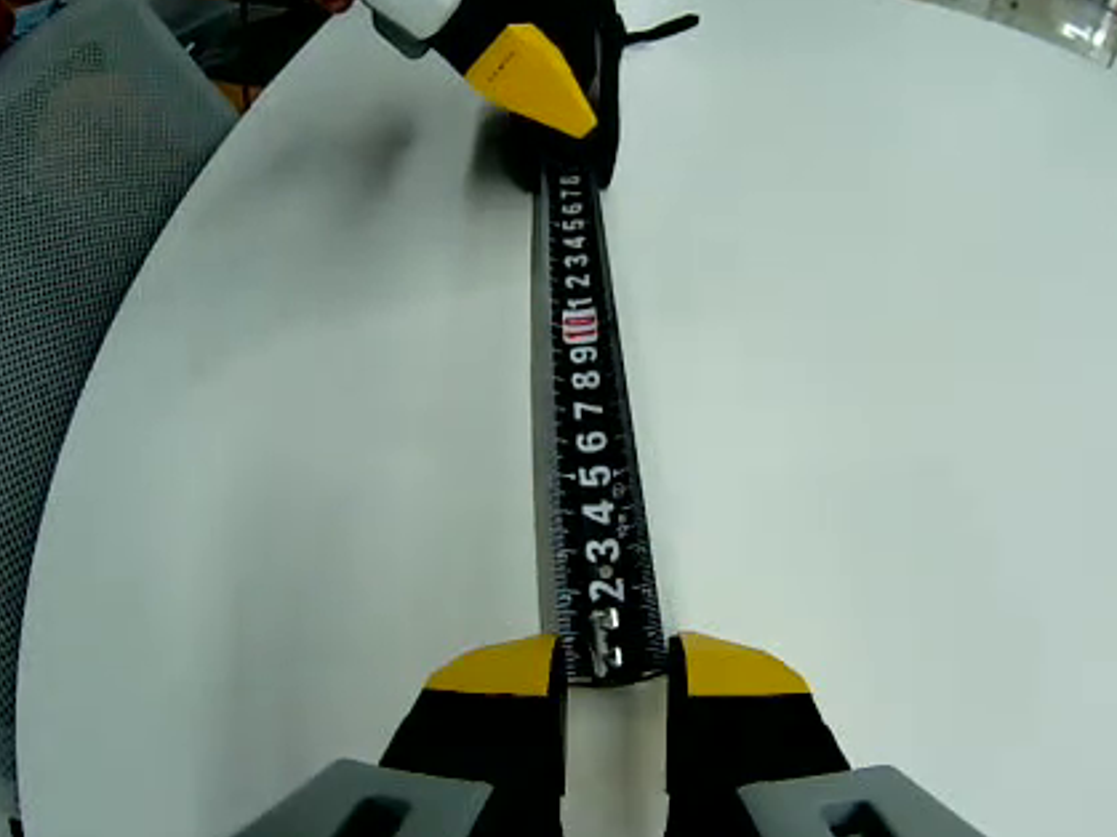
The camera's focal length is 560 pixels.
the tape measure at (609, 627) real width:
2.3 centimetres
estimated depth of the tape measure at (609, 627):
11.1 centimetres
